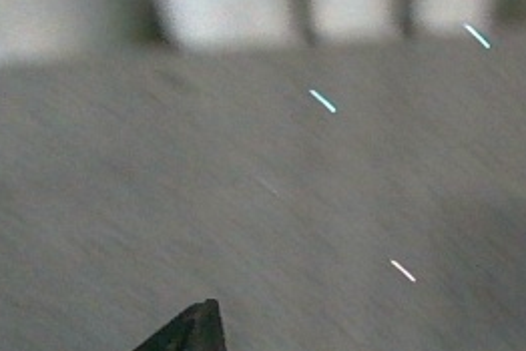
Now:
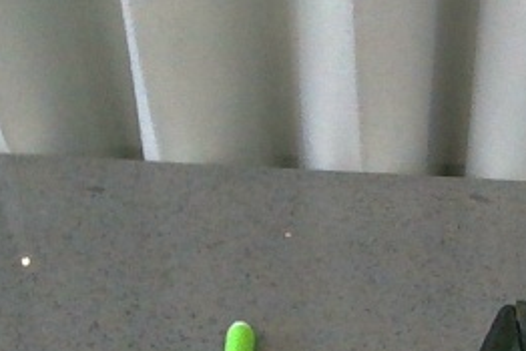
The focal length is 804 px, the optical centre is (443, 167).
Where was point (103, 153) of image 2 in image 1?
out of view
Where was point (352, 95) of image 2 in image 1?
out of view
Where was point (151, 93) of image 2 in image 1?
out of view
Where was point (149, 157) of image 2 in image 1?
out of view
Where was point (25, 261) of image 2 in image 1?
out of view
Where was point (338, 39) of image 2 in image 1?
out of view
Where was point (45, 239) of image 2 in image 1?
out of view
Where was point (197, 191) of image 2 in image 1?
out of view
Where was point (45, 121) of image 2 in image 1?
out of view
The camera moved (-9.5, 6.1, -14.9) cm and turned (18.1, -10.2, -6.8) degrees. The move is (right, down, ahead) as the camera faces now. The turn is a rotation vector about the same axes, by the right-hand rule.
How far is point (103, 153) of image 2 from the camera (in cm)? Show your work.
In image 1: out of view, so can't triangulate
Depth by eye ≈ 66.6 cm
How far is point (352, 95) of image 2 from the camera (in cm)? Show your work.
In image 1: out of view, so can't triangulate
Depth by eye ≈ 58.1 cm
